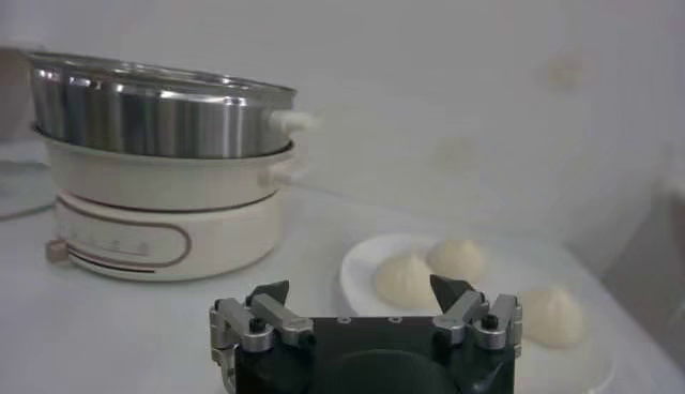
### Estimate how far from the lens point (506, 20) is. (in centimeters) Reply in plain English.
It's 62.0 cm away.

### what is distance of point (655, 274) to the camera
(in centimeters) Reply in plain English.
It's roughly 65.8 cm from the lens.

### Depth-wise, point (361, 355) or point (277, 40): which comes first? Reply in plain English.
Should be point (361, 355).

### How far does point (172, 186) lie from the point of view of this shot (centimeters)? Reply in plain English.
About 33.7 cm from the camera.

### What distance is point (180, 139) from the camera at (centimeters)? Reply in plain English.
The camera is 32.0 cm from point (180, 139).

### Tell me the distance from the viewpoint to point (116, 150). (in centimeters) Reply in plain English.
Roughly 31.0 cm from the viewpoint.

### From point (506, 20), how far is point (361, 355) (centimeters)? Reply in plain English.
I'd say 67.7 cm.

